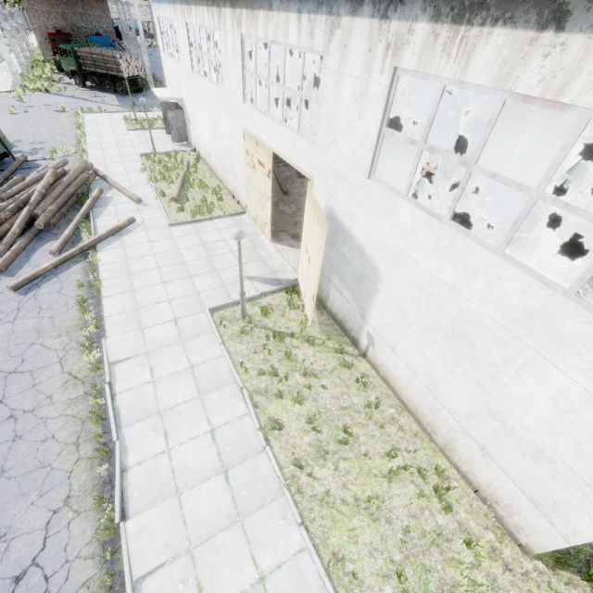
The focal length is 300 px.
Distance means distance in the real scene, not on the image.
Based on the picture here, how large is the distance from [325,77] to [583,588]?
1203cm

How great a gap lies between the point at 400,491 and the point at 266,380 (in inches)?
163

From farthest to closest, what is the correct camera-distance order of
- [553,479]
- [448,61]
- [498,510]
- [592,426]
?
1. [498,510]
2. [553,479]
3. [448,61]
4. [592,426]

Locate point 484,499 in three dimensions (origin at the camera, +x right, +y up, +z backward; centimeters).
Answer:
(412, -446, -650)

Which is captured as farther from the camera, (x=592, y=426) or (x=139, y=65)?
(x=139, y=65)

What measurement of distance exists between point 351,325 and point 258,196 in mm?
7326

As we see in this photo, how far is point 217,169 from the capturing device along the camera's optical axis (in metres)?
17.8

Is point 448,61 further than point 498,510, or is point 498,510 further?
point 498,510

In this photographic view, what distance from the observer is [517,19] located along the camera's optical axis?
380cm

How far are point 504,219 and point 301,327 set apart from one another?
13.4 meters

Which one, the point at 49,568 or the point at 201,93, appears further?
the point at 201,93

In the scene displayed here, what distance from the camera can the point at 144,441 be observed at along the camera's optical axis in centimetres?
695

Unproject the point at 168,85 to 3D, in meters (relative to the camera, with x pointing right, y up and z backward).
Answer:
(-10.18, 16.72, -23.52)

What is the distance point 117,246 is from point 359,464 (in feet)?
39.9

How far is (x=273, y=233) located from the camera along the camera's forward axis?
1397cm

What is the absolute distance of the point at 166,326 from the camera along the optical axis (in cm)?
950

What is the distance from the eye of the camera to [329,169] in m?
8.12

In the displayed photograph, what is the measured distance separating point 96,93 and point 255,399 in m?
40.2

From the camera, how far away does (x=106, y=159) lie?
19062 millimetres

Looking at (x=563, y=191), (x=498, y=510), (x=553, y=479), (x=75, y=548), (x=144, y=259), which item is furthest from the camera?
(x=563, y=191)

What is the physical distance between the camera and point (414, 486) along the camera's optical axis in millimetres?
6699

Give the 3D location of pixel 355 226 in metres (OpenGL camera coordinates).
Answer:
(1.55, 1.85, -7.82)

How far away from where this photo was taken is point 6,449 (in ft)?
21.7
